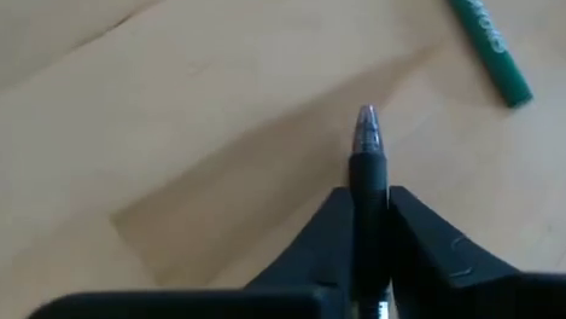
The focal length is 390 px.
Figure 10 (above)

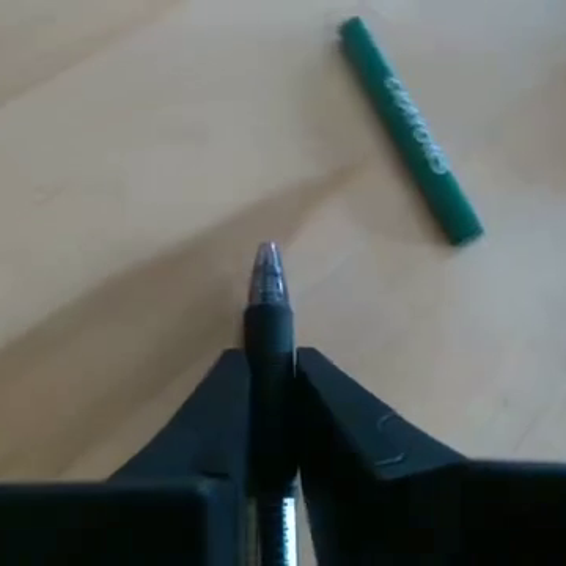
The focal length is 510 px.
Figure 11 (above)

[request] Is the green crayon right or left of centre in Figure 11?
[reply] Right
